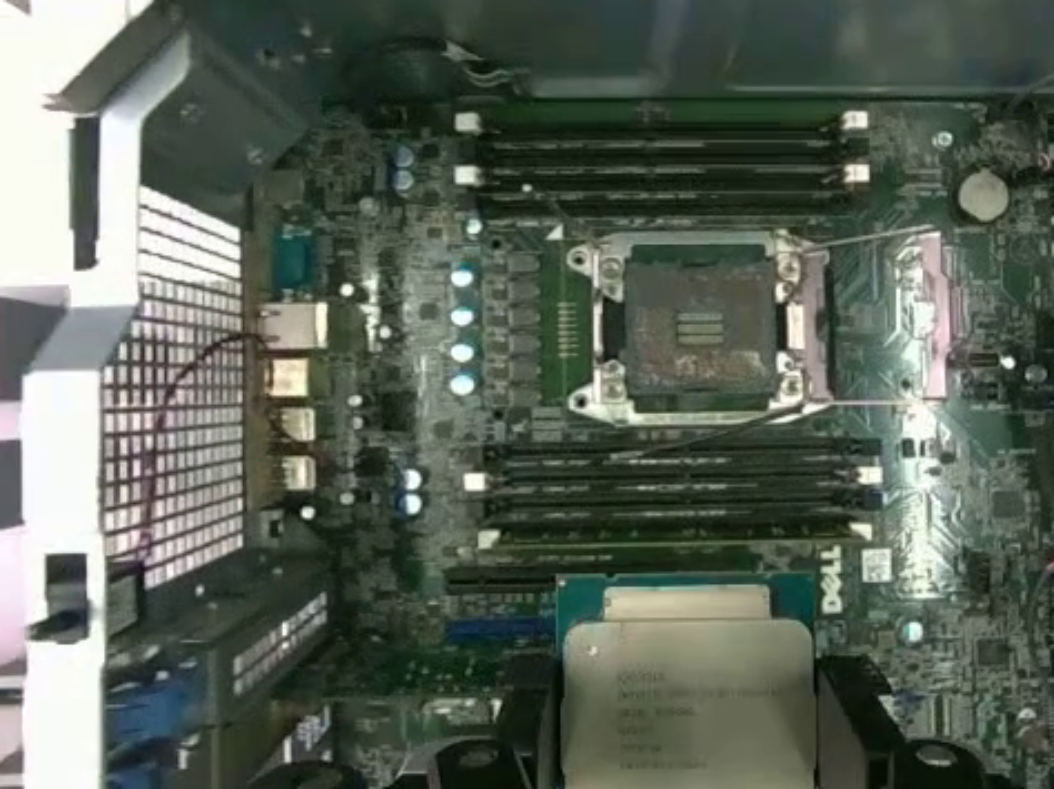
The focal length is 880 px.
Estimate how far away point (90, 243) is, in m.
0.208
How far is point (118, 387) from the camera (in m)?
0.224
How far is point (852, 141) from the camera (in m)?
0.338
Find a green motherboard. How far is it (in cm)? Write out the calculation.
Position in the image: (645, 336)
Edges: (274, 443), (1028, 443)
Apparent size = 1028 − 274 = 754 px
Real size ≈ 29.3 cm
Depth = focal length × real size ÷ apparent size = 880 × 29.3 ÷ 754 = 34.2 cm
